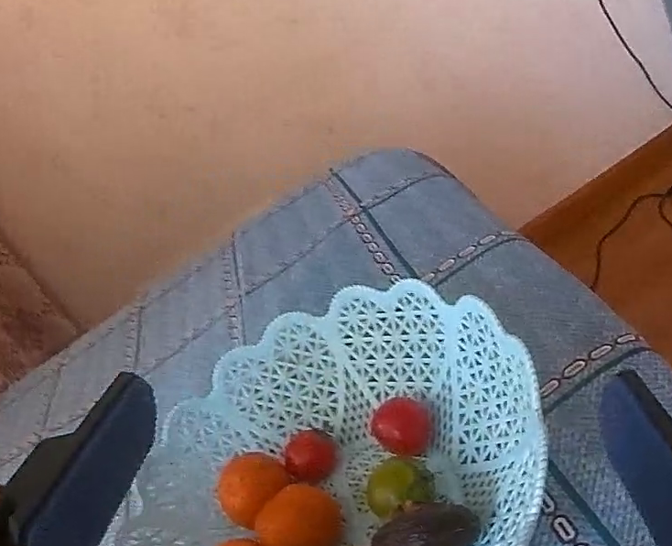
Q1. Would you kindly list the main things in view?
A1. Basket, assorted produce, blue fabric cover, wall, wooden floor, dark cable, gripper fingers.

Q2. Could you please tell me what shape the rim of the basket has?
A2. The basket's rim is curved, with a scalloped, wavy edge.

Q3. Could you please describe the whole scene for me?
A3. A pale blue lattice basket holding red, orange, green and dark brown produce rests on a surface covered in blue patterned fabric. Behind it is a plain, pinkish-beige wall, with a wooden floor and a dark cable to the right. Two dark gripper fingers show at the left and right edges.

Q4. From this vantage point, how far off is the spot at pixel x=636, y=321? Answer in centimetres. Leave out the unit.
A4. 108.5

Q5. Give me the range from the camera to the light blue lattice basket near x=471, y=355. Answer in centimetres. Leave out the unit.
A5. 24.4

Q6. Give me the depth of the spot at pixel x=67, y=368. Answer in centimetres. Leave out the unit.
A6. 57.6

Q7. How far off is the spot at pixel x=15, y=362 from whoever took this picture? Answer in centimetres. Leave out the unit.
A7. 111.7

